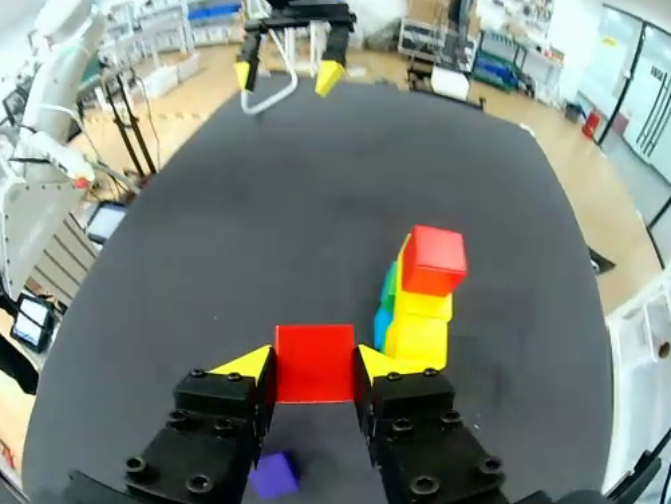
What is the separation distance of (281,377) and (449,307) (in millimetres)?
106

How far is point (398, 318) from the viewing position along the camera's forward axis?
15.8cm

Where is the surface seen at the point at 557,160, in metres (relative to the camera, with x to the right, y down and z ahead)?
(1.972, -0.792, 1.828)

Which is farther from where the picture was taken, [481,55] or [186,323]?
[481,55]

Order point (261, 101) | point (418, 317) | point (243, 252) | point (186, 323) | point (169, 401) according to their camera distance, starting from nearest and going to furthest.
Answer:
point (418, 317)
point (169, 401)
point (186, 323)
point (243, 252)
point (261, 101)

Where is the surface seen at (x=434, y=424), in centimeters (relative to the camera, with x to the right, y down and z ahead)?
(2.7, 4.7, 6.3)

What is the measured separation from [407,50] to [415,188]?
128.80 inches

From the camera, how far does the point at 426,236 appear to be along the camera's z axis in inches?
5.80

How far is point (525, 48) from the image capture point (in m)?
2.281

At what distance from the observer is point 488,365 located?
22.2 cm

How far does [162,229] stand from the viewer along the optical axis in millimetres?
285

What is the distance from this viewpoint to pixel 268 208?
1.021 feet

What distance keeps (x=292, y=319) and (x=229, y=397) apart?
0.575 feet

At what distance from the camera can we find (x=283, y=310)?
0.244 meters

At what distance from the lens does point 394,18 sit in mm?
2563

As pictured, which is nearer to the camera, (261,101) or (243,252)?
(243,252)

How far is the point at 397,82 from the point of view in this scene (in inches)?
92.47

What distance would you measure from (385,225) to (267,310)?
154mm

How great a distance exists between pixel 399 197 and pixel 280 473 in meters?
0.307

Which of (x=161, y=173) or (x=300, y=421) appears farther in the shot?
(x=161, y=173)

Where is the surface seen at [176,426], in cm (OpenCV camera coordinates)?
(-4.2, 4.7, 5.6)

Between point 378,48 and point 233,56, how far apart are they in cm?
185.2

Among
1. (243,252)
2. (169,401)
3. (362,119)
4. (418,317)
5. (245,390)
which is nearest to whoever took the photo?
(245,390)
